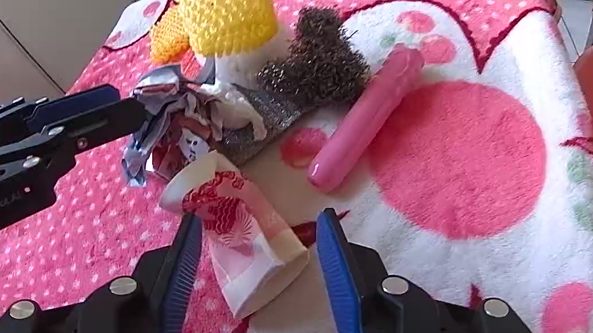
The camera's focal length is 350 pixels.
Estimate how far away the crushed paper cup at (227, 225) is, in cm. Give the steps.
Real size ≈ 7.9 cm
Opposite edges: (184, 168), (279, 294)
Size in the image = √((279 − 184)² + (294 − 168)²) = 158 px
Distance from the camera = focal length × real size / size in the image = 350 × 7.9 / 158 = 17.5 cm
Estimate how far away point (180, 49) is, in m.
0.351
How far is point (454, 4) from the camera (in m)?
0.246
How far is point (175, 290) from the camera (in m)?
0.085
